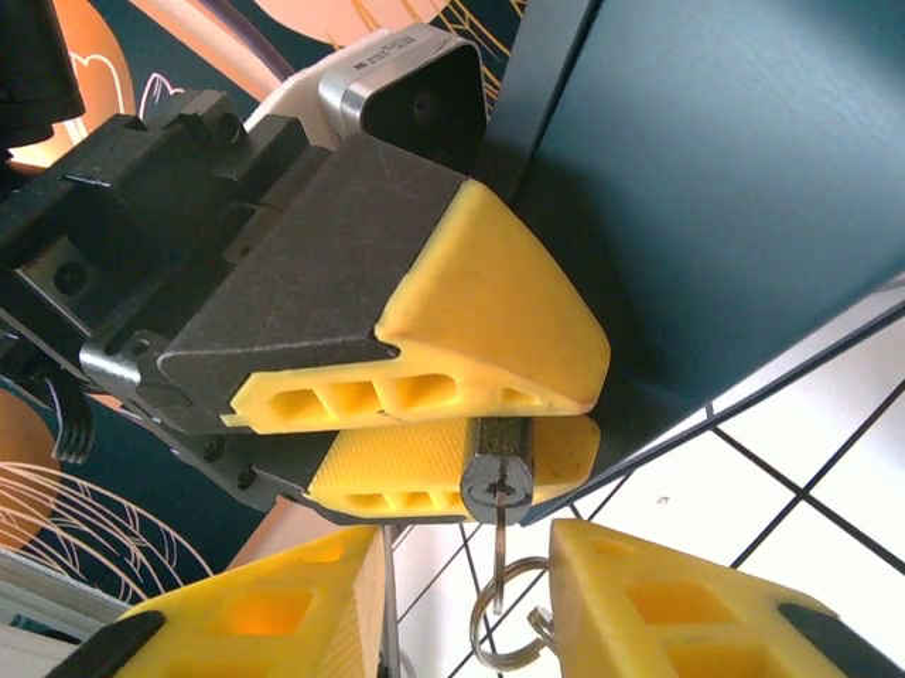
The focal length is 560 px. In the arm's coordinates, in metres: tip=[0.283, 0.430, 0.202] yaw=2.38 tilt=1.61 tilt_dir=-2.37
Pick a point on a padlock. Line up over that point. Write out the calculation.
Padlock: at (495, 479)
Spot straight below the gripper: (464, 550)
Gap right in the image ≈ 0.009 m
Gap up in the image ≈ 0.009 m
Image right, in the arm's axes = (cos(yaw), sin(yaw)) = (cos(2.38), sin(2.38)) = (-0.724, 0.690)
Image up, in the arm's axes = (-sin(yaw), cos(yaw)) = (-0.690, -0.724)
Move = gap right × image right + gap up × image up = 0.009 × (-0.724, 0.690) + 0.009 × (-0.690, -0.724) = (-0.013, 0.000) m
Target = tip + move = (0.283, 0.430) + (-0.013, 0.000) = (0.270, 0.430) m
Distance to move = √((-0.013)² + 0.000²) = 0.013 m
Lined up already (within 0.02 m)? 0.013 < 0.02, so yes
